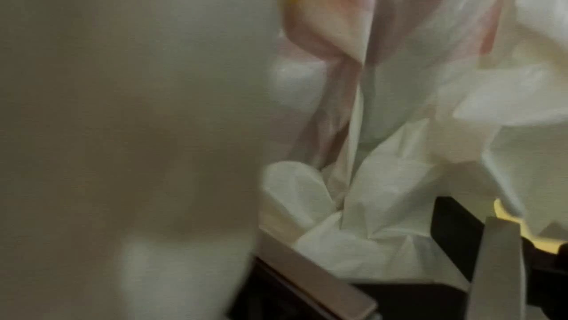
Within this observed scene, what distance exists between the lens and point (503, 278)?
8.0 cm

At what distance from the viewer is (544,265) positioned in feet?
0.312

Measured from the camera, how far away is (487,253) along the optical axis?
0.294 ft

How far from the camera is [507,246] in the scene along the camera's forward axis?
9.3 cm
